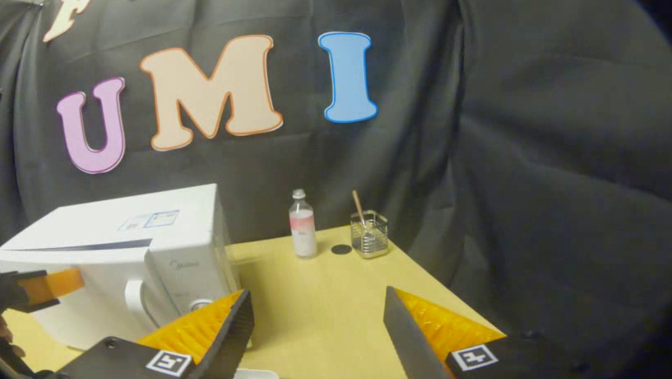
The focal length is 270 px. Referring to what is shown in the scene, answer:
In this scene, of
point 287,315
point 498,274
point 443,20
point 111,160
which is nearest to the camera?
point 287,315

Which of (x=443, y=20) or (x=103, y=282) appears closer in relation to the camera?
(x=103, y=282)

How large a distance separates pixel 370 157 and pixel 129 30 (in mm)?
847

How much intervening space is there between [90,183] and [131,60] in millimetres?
425

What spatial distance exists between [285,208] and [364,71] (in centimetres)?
49.1

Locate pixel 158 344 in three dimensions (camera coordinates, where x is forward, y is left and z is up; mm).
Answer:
(69, 70, -73)

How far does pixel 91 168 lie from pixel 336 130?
741mm

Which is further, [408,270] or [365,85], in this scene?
[365,85]

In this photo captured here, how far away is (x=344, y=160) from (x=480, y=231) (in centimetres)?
55.8

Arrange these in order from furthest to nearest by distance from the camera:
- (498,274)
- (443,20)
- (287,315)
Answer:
(498,274) → (443,20) → (287,315)

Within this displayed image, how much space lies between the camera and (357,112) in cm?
69.6

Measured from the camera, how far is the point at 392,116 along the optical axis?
722 millimetres

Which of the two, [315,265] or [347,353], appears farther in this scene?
[315,265]

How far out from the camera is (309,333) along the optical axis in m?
0.392

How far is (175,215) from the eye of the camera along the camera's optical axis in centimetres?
33.0

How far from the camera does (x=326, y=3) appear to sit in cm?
55.9

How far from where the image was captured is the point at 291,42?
1.897 feet

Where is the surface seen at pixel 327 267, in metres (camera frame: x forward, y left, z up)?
(0.603, 0.017, -0.211)

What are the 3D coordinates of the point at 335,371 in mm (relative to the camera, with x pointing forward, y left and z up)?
(305, -6, -309)

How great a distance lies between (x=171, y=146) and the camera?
579 mm

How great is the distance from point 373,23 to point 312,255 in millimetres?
755

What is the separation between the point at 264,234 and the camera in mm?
737

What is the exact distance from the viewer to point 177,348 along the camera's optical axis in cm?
7.1
